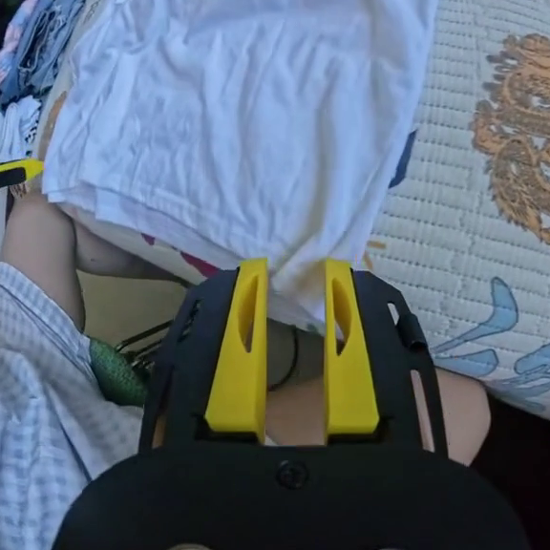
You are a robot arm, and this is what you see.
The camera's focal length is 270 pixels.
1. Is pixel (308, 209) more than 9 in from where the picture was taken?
no
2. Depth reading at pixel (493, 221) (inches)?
4.4
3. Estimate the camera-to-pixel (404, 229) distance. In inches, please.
5.3
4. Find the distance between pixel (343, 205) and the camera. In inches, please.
5.8
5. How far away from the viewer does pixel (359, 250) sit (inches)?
5.8
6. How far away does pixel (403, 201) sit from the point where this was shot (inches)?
5.3
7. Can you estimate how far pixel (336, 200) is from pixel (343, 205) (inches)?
0.2
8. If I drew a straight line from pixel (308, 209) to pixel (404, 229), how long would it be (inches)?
2.2
